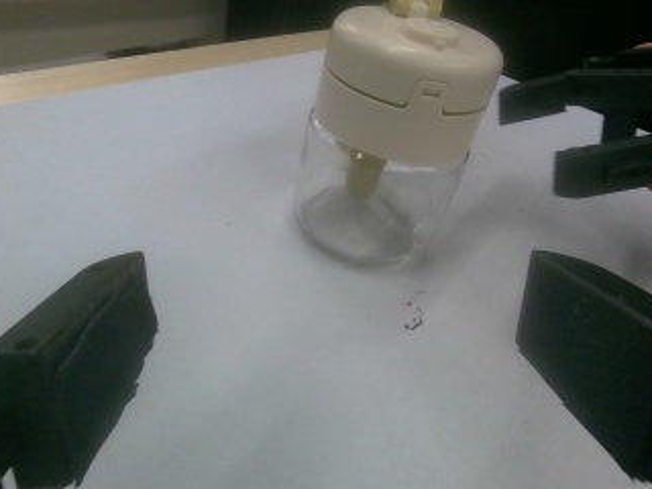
1. How far from the camera would you say the surface at (373, 200) is?
Maybe 220 mm.
2. Compute the depth difference, the surface at (288, 21) minus the surface at (35, 227).
Something like 1098 mm.
3. At what distance from the camera does the surface at (221, 314) appear?
204 mm, roughly.
4. How much distance separates the camera from the surface at (223, 147)?
311 mm, roughly.
5. Can you measure the surface at (68, 186) to the surface at (223, 147)?
It's about 106 mm.
6. From this vantage point, how far off is the surface at (104, 29)?
It's 1391 mm away.
7. Estimate the camera's range to the surface at (68, 186).
The camera is 246 mm from the surface at (68, 186).
8. How far do you reckon the surface at (373, 200) is from the surface at (288, 21)?
Looks like 1281 mm.
